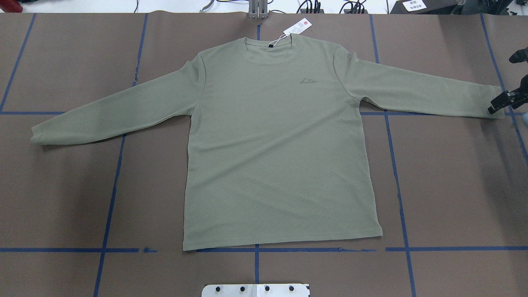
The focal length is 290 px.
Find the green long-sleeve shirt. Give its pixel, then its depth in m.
(277, 155), 0.854 m
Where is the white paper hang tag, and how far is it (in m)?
(302, 25), 1.024 m
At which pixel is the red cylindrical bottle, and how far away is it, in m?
(7, 5), 1.119 m
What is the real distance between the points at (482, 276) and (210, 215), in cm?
72.7
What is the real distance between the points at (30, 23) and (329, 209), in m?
1.20
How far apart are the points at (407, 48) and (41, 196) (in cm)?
121.9
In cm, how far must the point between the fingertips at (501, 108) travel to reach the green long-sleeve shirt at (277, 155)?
72.0
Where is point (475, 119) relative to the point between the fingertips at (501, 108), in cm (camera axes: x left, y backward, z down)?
8.6, 0.6, 3.5
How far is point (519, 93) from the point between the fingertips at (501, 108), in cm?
10.9
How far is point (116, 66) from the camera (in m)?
0.95
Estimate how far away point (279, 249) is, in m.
0.76
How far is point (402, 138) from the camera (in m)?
0.87
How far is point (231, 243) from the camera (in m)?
0.76
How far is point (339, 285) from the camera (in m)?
0.73
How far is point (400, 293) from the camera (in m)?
0.73
